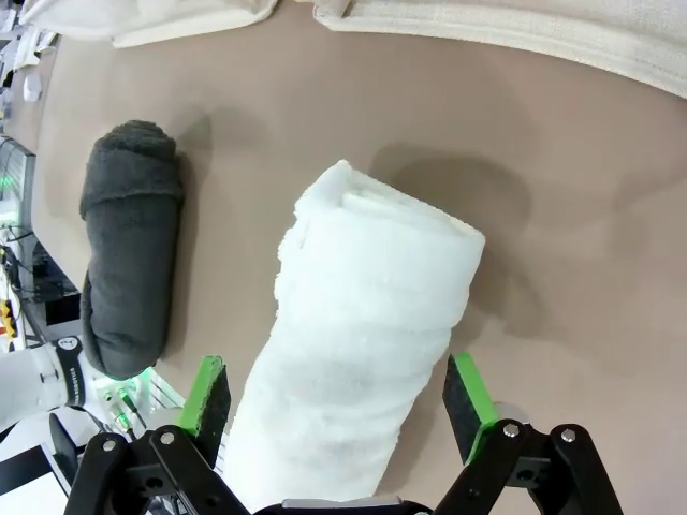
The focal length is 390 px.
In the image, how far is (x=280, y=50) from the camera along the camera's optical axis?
23.5 cm

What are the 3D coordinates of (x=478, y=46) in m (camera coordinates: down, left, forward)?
(-0.112, -0.068, 0.171)

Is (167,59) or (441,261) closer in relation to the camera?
(441,261)

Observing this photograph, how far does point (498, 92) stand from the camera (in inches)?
6.70

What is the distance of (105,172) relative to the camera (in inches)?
9.20

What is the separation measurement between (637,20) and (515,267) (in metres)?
0.14

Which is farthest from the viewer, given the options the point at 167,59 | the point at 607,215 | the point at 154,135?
the point at 167,59

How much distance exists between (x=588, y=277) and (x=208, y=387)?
0.17 metres

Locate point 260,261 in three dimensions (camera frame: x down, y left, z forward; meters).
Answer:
(-0.002, 0.057, 0.258)

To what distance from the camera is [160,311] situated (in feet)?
0.95

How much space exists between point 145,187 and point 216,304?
102 mm

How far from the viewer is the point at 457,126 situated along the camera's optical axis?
18.3cm

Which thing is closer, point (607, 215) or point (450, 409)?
point (450, 409)

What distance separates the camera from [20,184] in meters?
1.19

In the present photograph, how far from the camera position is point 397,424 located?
0.17m

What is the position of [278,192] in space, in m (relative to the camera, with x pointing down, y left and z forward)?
(-0.046, 0.042, 0.245)

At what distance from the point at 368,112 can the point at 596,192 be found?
0.13m

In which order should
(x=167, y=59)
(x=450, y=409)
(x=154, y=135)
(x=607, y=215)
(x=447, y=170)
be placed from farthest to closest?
(x=167, y=59) → (x=154, y=135) → (x=447, y=170) → (x=607, y=215) → (x=450, y=409)

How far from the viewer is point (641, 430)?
0.14 meters

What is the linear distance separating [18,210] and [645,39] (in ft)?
5.89

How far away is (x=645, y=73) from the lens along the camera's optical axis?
126 mm

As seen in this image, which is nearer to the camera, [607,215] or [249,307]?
[607,215]

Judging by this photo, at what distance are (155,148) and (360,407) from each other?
221 millimetres
